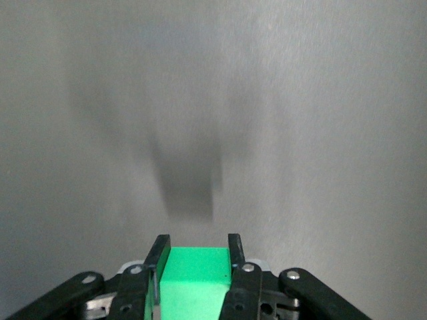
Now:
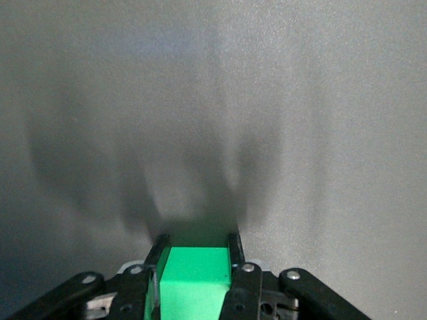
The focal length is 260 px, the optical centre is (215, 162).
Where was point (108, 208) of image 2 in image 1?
hidden
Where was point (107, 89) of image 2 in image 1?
[118, 237]
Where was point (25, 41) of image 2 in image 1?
[69, 210]
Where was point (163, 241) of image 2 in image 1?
on the gripper
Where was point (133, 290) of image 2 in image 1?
on the gripper
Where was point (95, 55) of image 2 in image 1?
[110, 218]
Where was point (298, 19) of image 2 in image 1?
[235, 199]
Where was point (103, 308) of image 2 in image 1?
on the gripper
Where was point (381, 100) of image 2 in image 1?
[294, 244]
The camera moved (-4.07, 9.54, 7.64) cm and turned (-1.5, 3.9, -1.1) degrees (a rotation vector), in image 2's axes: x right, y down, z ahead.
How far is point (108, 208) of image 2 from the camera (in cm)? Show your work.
Match in image 1: hidden, so can't triangulate
Estimated depth ≈ 15.4 cm
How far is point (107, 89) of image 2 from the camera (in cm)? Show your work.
Match in image 1: (118, 237)
Lens distortion: small
With the camera's turn undone = (118, 237) rotated by (1.5, -3.9, 1.1) degrees = (97, 230)
Shift in y = 230 − 89 = 141 px
Pixels from centre = 230 − 162 = 68 px
Depth = (focal length × move down − pixels from centre × move ahead) / shift = (260 × 9.54 − 68 × 7.64) / 141 = (2480.4 − 519.52) / 141 = 1960.88 / 141 = 13.9 cm
